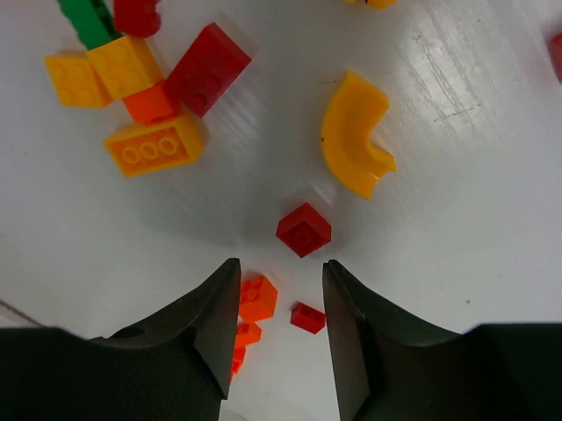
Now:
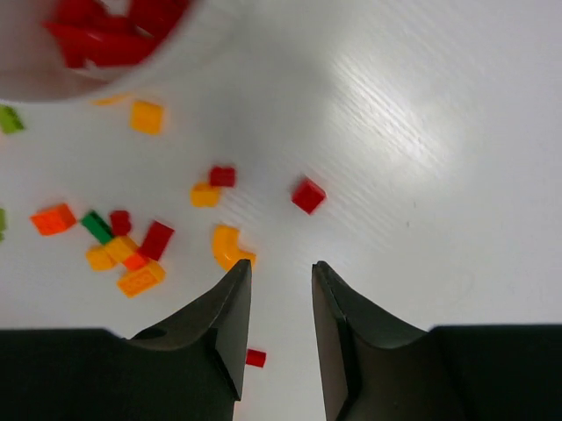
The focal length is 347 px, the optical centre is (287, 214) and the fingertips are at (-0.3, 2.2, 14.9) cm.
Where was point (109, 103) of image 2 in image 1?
out of view
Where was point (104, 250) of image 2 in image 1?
[88, 59]
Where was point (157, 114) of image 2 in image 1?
out of view
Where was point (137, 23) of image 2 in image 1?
out of view
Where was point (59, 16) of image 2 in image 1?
out of view
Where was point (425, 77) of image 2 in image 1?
out of view
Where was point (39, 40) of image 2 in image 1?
out of view
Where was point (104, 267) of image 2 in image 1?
[83, 100]
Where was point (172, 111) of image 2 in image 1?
out of view
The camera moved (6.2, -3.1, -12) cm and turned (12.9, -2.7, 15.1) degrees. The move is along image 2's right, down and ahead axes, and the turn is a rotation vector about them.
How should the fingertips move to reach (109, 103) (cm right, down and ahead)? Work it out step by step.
Match in image 1: out of view, so can't triangulate
Estimated depth: about 20.5 cm
Right of the camera: about -10.7 cm
Down from the camera: about -6.7 cm
Offset = (right, down, depth) - fingertips = (-10.7, -6.7, 20.5) - (-0.3, 2.2, 14.9) = (-10.4, -8.9, 5.6) cm
Would closing now pinch that exact spot? no
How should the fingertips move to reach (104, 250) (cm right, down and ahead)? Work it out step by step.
Match in image 1: (88, 59)
Lens distortion: small
Without the rotation = (88, 59) rotated by (-12.9, 2.7, -15.1) degrees = (98, 197)
Disparity in y = 197 - 250 = -53 px
Pixels from centre = 197 - 214 = -17 px
Depth = (focal length * move down - pixels from centre * move ahead) / disparity = (347 * (-3.1) - (-17) * (-12)) / (-53) = (-1075.7 - 204) / (-53) = -1279.7 / (-53) = 24.1 cm
Right of the camera = (x - centre x) * depth / focal length = (104 - 287) * 24.1 / 347 = -12.7 cm
Down from the camera = (y - centre y) * depth / focal length = (250 - 214) * 24.1 / 347 = 2.5 cm
Offset = (right, down, depth) - fingertips = (-12.7, 2.5, 24.1) - (-0.3, 2.2, 14.9) = (-12.4, 0.3, 9.2) cm
Would closing now pinch that exact spot? no
